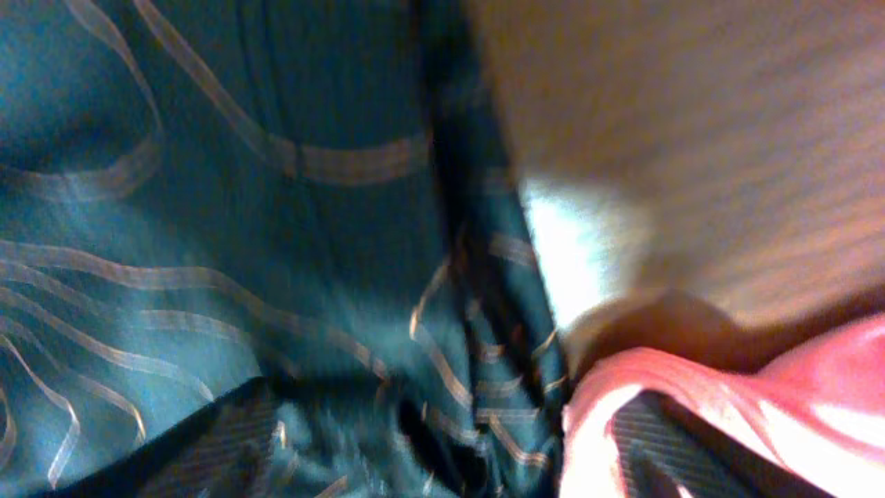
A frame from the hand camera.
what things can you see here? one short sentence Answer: A dark teal cloth with thin wavy lines, a coral-pink cloth and a brown wood-look surface.
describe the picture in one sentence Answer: A blurry close-up of a dark teal fabric with pale wavy lines beside a coral-pink fabric, both on a brown surface.
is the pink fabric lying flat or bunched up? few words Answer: bunched up
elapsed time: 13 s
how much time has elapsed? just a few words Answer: 13 s
Calculate the end-effector-frame translation, excluding approach, that aligns the gripper with the coral-pink garment at (775, 388). Answer: 6.5 centimetres to the right and 1.1 centimetres up to line up with the coral-pink garment at (775, 388).
